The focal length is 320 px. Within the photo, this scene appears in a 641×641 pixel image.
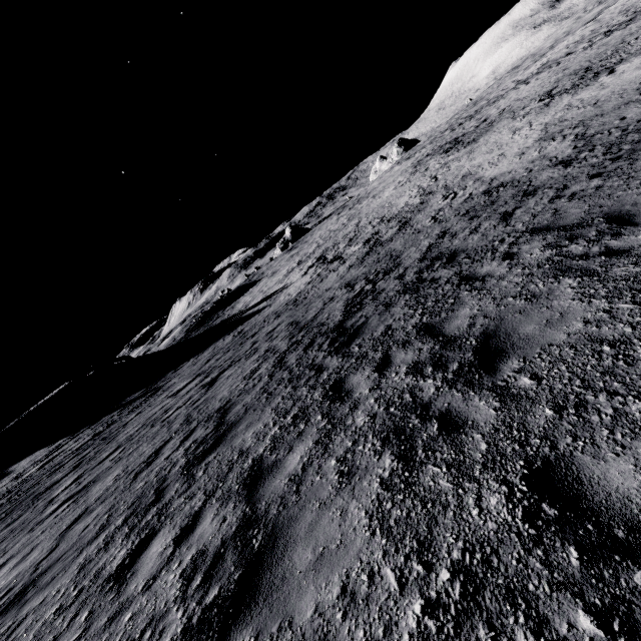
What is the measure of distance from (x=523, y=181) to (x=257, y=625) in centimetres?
1531

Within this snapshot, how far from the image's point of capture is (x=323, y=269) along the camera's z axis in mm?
25438

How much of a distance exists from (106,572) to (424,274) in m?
9.72

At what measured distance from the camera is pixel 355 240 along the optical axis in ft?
91.7

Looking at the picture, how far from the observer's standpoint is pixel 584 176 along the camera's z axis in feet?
30.1

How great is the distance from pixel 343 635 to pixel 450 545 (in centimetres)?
108

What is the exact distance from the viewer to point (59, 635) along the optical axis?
4.30 metres

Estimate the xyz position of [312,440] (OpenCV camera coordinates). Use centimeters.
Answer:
(-12, 192, 514)

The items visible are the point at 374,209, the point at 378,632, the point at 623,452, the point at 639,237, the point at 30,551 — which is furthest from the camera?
the point at 374,209

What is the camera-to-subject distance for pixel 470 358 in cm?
478

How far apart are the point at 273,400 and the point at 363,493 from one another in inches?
167

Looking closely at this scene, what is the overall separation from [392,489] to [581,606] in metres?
1.72

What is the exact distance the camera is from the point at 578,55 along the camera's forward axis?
32.0 m

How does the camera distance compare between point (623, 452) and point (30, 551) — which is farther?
point (30, 551)

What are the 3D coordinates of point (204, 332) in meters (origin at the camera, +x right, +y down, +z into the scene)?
(-14.78, 1.47, 40.94)

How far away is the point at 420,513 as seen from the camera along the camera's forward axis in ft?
9.95

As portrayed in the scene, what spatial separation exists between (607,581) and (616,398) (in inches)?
65.5

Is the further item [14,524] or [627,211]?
[14,524]

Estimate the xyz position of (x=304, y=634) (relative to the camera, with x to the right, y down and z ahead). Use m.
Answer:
(-0.13, 2.59, 2.64)

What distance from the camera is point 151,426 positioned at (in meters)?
11.8

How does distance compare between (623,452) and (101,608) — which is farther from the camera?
(101,608)

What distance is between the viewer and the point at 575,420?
9.86ft

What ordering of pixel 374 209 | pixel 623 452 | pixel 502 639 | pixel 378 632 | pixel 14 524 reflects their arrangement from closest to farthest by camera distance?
pixel 502 639
pixel 378 632
pixel 623 452
pixel 14 524
pixel 374 209
